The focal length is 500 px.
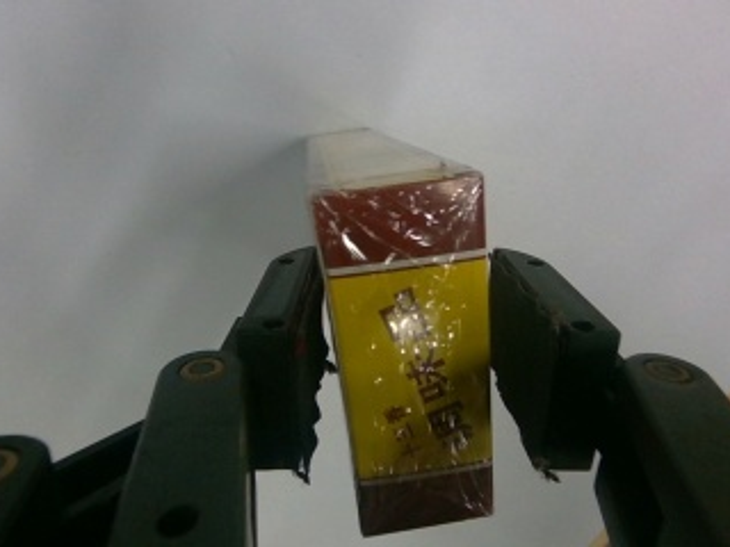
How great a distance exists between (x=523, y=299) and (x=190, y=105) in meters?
0.139

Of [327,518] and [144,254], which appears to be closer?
[144,254]

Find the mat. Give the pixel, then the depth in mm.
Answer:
(83, 147), 175 mm

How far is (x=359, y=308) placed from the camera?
86 millimetres

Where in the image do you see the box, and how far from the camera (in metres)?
(407, 343), 0.098 metres

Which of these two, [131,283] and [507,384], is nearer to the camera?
[507,384]

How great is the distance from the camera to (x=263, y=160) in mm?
182

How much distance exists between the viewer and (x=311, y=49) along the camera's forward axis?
0.171 meters

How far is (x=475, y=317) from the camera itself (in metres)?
0.083

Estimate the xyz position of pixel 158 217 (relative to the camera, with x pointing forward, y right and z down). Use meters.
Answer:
(0.185, -0.078, -0.021)

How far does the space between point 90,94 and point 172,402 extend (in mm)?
149

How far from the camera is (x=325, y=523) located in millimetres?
239

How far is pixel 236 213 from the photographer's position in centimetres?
18.7

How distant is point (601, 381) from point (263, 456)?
54mm

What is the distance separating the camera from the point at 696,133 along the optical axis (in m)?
0.191

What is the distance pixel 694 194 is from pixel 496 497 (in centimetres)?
16.3

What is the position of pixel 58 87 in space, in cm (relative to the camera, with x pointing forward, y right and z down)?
(16.8, -10.5, -6.4)

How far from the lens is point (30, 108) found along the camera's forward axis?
16.9 centimetres
